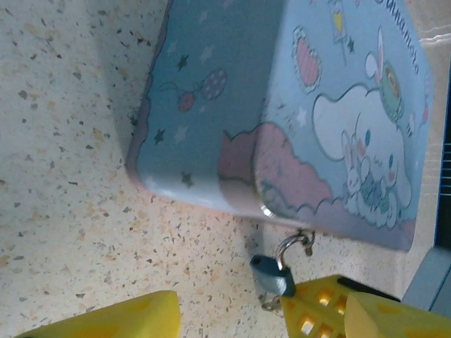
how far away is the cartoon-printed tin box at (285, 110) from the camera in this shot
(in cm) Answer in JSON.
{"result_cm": 9.3}
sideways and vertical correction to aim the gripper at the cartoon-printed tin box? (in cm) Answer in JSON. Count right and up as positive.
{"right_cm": 0.6, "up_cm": 5.2}
